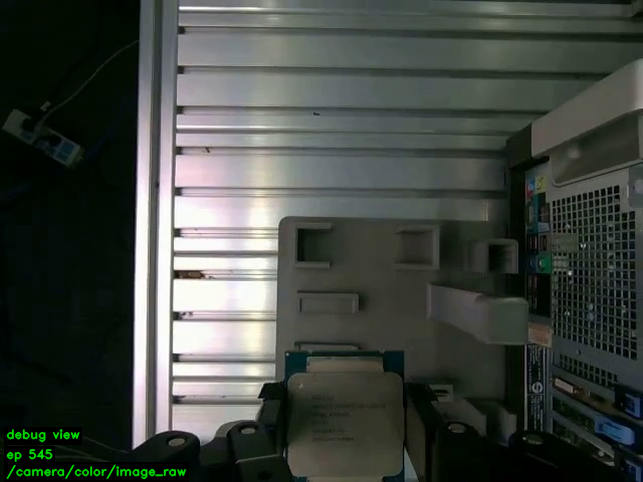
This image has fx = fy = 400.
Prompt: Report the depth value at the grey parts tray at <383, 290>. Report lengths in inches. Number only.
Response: 14.7

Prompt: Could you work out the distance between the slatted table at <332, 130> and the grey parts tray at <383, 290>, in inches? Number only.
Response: 6.4

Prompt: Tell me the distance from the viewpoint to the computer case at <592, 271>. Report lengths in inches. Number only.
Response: 11.0

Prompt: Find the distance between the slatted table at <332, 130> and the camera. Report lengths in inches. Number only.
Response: 15.2

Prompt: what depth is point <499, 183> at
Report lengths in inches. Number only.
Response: 15.1

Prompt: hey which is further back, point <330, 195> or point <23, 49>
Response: point <23, 49>

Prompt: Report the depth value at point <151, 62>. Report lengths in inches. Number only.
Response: 14.9

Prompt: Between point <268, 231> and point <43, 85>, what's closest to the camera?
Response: point <268, 231>

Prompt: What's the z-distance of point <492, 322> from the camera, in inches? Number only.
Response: 9.3

